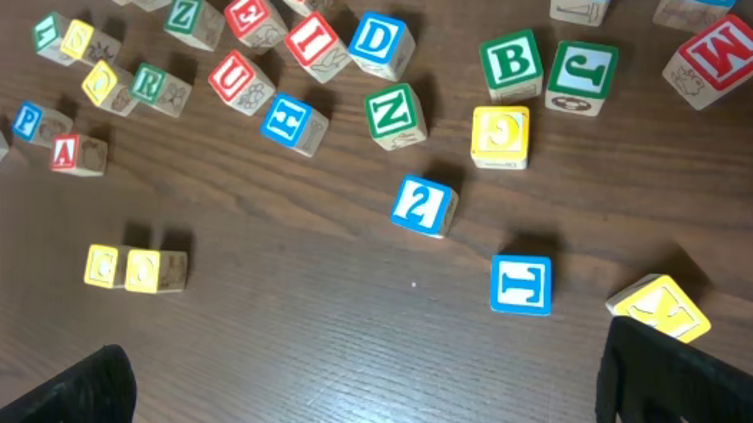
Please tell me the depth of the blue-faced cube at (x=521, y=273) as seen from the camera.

24.6 cm, roughly.

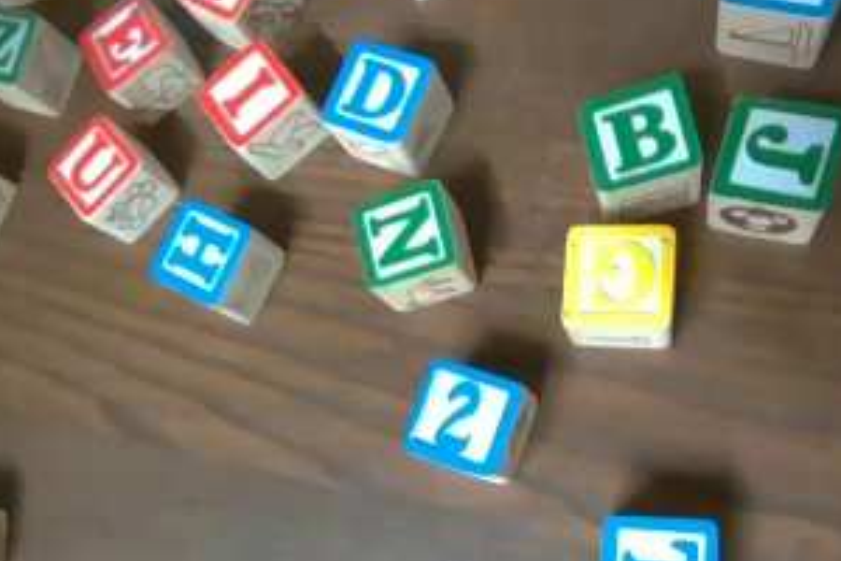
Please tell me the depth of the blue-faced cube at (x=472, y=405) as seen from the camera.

27.0 cm, roughly.

